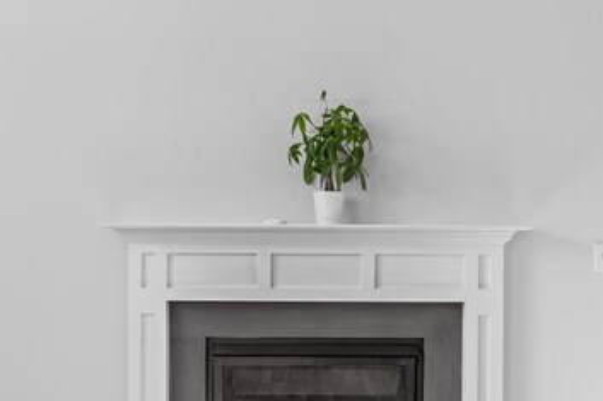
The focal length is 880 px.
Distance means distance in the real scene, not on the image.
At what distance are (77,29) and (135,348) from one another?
1.26m

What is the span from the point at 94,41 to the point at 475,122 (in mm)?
1516

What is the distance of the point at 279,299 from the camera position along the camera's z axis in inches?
131

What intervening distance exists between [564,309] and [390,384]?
2.45ft

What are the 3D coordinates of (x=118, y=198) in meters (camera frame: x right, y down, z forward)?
(-0.71, -0.01, 3.46)

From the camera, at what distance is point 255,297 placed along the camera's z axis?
10.9ft

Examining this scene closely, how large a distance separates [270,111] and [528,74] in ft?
3.35

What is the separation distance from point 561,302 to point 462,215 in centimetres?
52

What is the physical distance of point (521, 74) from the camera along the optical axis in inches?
136

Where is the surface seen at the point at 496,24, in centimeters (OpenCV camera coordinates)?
(76, -69, 345)

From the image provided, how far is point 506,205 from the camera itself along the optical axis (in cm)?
343

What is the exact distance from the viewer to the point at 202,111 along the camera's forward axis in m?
3.46

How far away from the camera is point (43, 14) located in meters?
3.48

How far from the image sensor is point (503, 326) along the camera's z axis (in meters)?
3.37

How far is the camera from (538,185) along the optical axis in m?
3.44

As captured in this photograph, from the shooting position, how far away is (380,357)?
3.39 m

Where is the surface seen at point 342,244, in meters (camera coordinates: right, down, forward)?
(0.15, 0.17, 3.32)

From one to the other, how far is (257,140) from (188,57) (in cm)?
42
